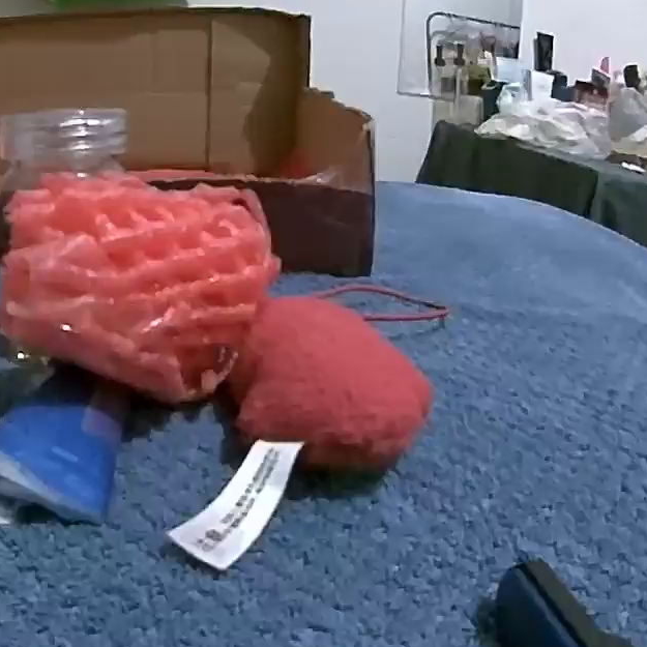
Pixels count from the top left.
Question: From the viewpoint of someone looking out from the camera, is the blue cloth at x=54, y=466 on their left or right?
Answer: Left

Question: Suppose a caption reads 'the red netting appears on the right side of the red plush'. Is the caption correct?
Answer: No

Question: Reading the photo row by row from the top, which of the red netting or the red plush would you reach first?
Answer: The red netting

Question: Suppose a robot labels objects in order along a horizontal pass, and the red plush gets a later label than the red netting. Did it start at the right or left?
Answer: Left

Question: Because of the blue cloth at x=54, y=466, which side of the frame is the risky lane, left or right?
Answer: Left

